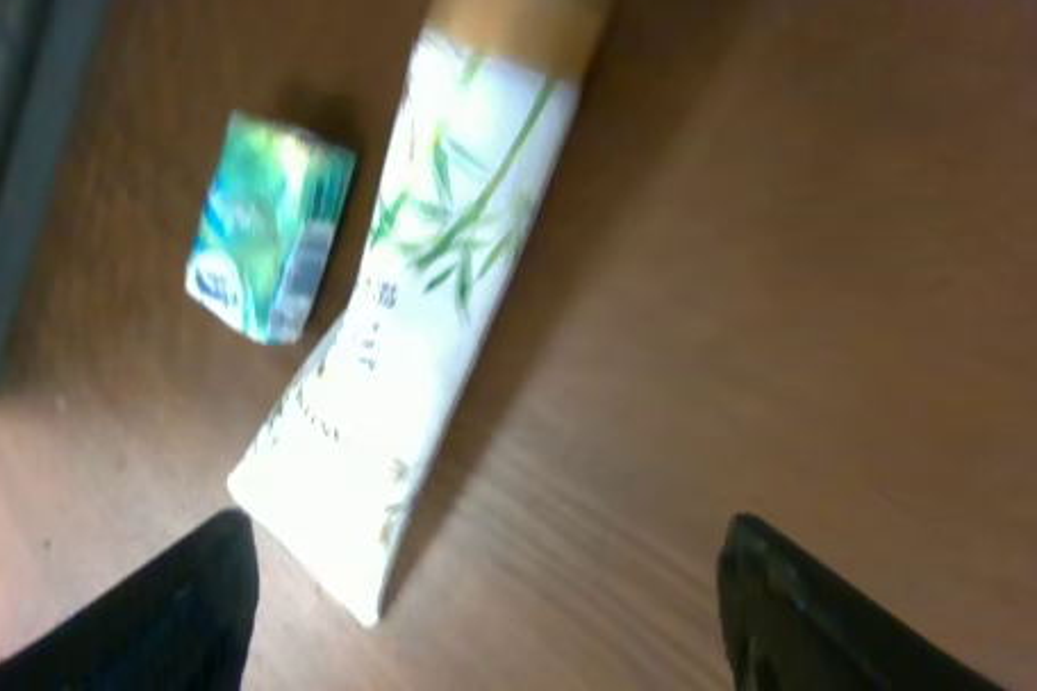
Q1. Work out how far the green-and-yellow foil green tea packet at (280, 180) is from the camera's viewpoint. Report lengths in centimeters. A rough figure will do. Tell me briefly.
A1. Approximately 27 centimetres.

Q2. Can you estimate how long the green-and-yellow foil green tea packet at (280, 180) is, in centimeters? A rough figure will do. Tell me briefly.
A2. Probably 8 centimetres.

